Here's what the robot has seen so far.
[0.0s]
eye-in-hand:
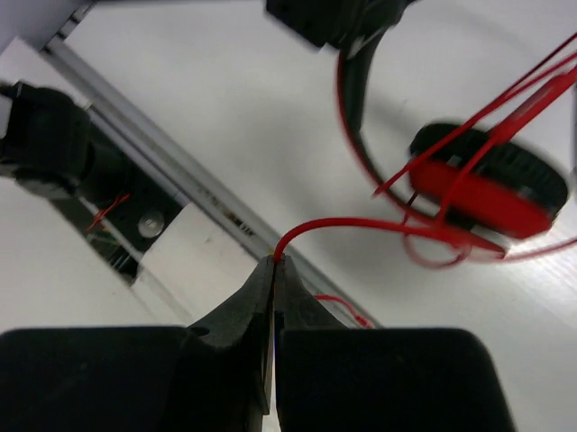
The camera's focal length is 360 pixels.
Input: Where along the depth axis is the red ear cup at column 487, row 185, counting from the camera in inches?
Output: 7.2 inches
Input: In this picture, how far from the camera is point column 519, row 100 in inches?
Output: 13.3 inches
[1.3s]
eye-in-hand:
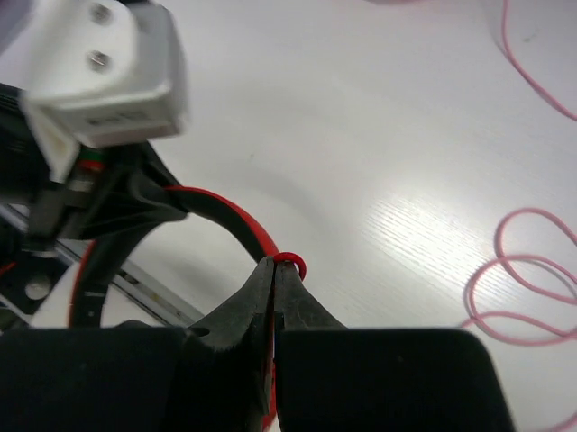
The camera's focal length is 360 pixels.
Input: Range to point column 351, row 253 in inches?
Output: 15.9 inches
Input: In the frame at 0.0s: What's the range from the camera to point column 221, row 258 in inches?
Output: 14.7 inches
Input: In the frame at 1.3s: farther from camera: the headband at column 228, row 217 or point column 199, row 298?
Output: Point column 199, row 298
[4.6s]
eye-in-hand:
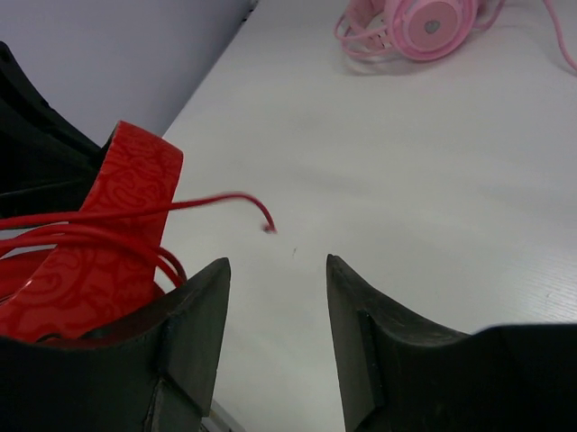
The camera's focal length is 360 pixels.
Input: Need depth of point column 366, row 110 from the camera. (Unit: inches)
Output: 18.7 inches
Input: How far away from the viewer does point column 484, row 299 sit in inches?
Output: 11.9 inches
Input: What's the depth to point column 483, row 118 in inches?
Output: 15.1 inches
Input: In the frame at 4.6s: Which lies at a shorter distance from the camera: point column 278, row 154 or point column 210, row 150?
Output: Point column 278, row 154
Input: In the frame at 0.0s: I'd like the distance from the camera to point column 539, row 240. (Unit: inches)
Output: 12.3 inches
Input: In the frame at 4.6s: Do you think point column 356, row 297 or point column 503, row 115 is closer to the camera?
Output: Point column 356, row 297
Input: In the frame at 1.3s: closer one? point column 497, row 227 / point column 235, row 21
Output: Point column 497, row 227
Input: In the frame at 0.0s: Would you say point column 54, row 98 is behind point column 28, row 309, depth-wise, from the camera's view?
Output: No
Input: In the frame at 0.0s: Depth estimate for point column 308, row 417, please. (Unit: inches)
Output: 1.1 inches
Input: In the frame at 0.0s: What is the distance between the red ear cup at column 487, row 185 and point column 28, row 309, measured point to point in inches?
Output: 19.3 inches
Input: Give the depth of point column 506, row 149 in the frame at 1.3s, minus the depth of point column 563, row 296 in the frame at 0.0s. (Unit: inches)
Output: 4.6 inches
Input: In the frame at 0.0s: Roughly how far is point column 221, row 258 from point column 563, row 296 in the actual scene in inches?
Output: 12.4 inches
